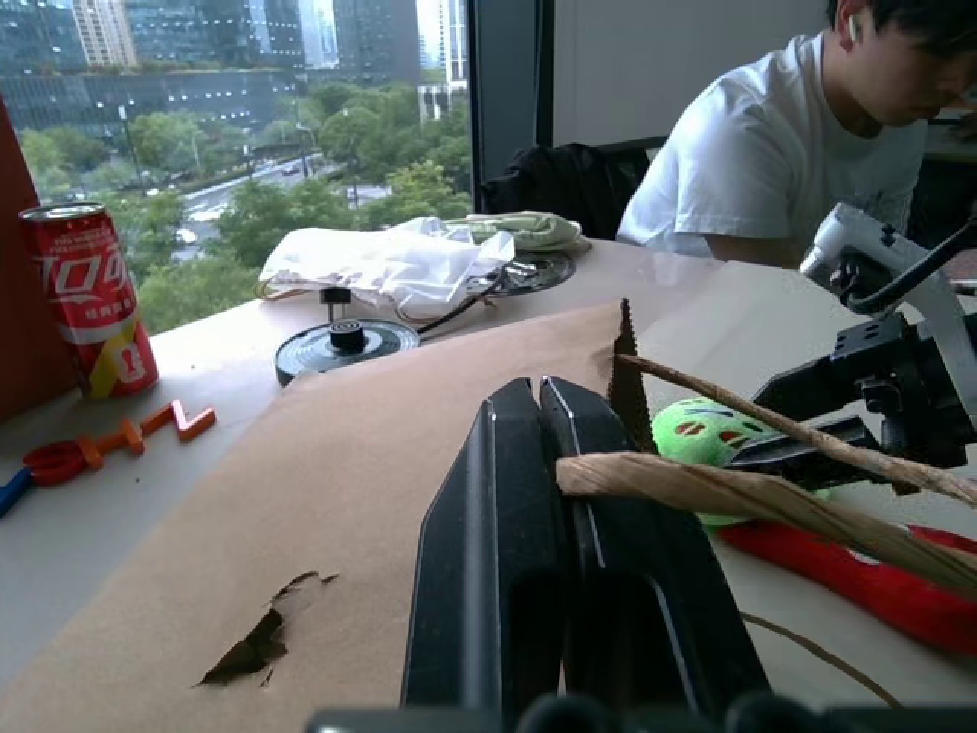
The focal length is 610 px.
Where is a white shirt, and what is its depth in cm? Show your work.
Pixel: (757, 161)
Edges: (663, 148), (924, 139)
Size in the image = √((924 − 663)² + (148 − 139)²) = 261 px
Physical size ≈ 38.5 cm
Depth = focal length × physical size ÷ size in the image = 610 × 38.5 ÷ 261 = 90.0 cm
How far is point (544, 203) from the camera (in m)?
0.92
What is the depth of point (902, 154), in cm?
87.4
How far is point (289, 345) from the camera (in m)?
0.52
